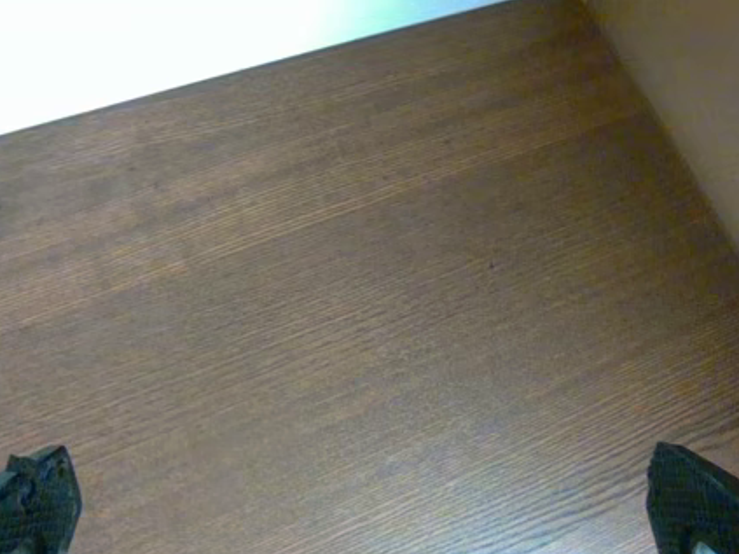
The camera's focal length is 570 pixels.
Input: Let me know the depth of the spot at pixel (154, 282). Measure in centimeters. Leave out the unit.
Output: 40.4
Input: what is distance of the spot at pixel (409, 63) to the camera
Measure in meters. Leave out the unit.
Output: 0.498
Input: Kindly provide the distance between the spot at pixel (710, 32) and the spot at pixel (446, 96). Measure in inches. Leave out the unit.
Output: 8.4
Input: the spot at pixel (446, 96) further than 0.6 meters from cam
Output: No
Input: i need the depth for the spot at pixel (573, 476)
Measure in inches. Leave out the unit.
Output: 16.2
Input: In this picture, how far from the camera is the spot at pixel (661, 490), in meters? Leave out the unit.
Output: 0.093
